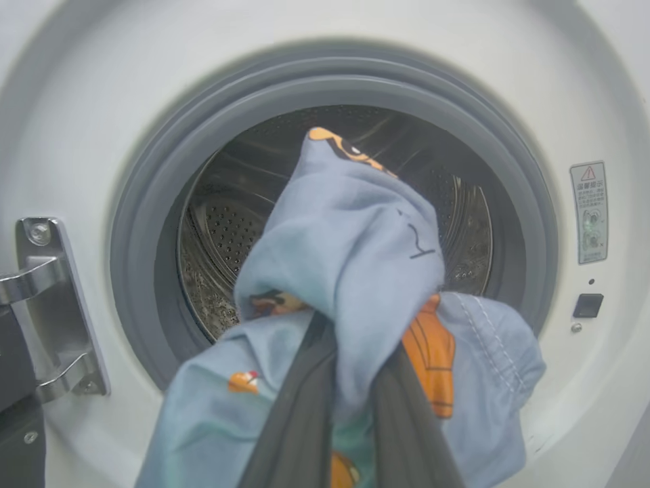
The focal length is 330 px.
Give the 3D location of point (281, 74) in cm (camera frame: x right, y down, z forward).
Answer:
(-2.4, -9.1, 17.8)

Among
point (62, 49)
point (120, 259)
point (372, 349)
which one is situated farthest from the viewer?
point (120, 259)

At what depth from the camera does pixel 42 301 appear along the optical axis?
0.696 ft

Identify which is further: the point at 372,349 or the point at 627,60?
the point at 627,60

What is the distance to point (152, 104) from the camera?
0.18m

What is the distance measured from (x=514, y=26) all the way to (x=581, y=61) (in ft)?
0.16

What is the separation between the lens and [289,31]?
0.558ft

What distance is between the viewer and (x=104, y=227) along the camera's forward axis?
0.689ft

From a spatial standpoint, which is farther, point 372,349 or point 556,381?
point 556,381

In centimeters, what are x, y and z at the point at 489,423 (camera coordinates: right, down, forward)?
(5.1, 5.6, 9.8)

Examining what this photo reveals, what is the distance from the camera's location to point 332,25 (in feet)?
0.56

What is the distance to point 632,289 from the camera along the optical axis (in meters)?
0.23

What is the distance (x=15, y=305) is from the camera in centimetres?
19.8

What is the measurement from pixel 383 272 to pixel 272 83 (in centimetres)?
14.7

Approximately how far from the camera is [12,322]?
191mm

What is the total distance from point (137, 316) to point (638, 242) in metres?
0.36

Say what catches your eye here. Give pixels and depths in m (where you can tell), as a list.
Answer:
- open drum (225, 230)
- held garment (354, 271): 0.079 m

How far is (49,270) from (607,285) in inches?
15.48
